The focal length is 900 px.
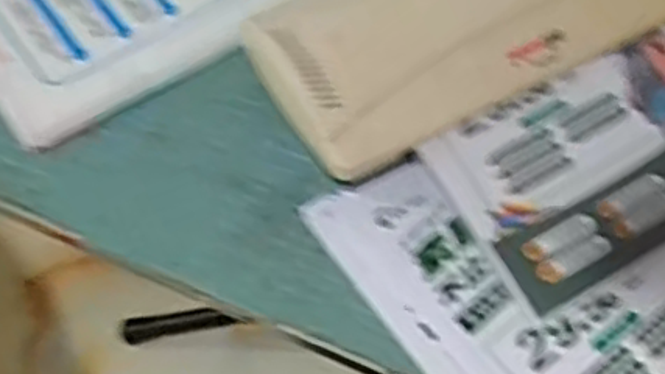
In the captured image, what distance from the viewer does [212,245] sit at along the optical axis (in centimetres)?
58.0

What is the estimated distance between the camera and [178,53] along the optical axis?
65.7 cm

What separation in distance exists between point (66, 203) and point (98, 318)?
1.552 ft

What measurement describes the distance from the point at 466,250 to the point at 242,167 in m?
0.160

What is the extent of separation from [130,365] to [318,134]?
1.773 feet

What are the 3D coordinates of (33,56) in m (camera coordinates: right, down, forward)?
(-0.212, -0.092, 0.670)

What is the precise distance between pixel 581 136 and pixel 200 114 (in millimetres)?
259

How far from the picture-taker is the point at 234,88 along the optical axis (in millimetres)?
635

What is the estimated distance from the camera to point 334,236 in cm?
57.7

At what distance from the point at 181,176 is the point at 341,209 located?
0.109 metres

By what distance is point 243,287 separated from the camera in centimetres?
56.5

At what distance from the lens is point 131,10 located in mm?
698

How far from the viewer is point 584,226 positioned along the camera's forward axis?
567mm

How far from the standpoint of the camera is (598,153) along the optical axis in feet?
1.911

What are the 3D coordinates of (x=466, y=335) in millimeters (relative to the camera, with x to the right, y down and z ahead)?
(81, 90, 534)

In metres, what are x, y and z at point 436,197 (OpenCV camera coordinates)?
(0.068, 0.007, 0.583)

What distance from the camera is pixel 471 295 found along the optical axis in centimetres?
54.9
